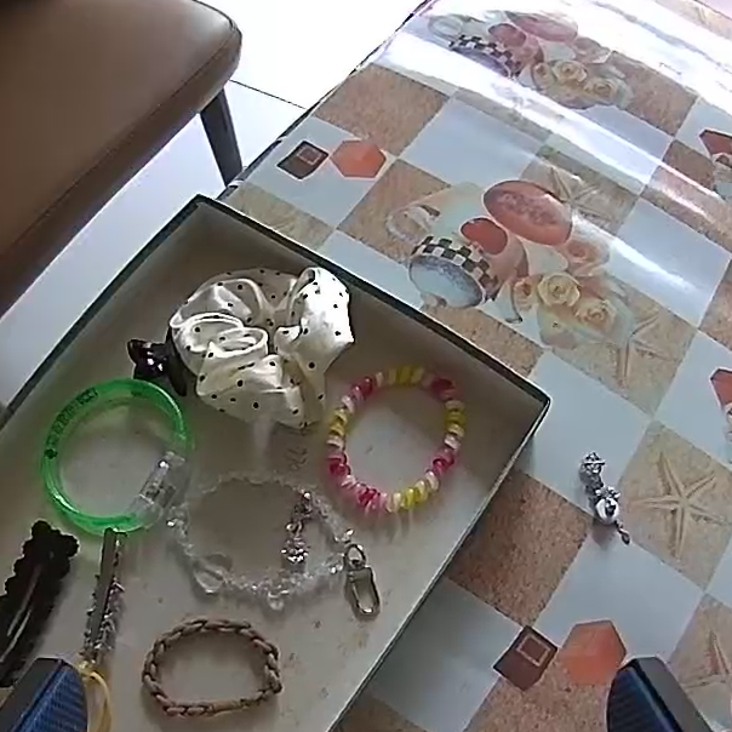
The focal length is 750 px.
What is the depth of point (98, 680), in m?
0.32
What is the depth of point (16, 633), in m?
0.33
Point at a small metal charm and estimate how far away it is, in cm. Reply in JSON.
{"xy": [602, 493], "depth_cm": 35.2}
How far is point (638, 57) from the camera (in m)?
0.44
